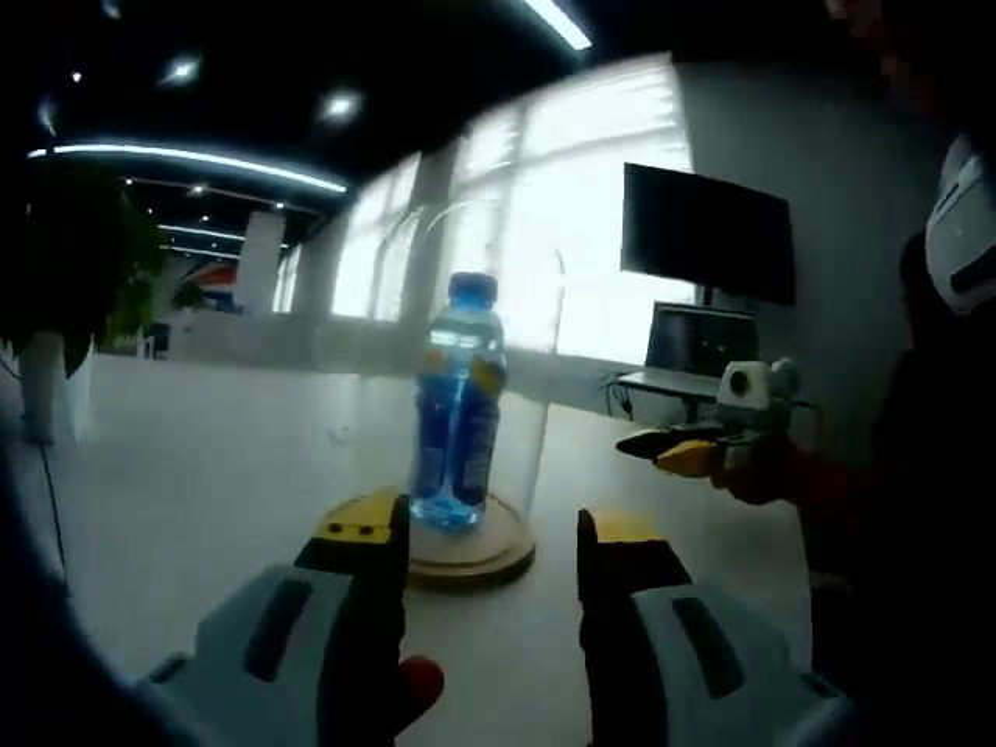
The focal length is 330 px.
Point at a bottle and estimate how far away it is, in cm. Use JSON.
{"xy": [461, 377], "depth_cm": 23.6}
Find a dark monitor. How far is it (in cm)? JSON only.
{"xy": [696, 229], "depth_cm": 84.5}
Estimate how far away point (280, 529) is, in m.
0.21
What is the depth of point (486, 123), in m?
2.03
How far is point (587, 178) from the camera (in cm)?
150.6
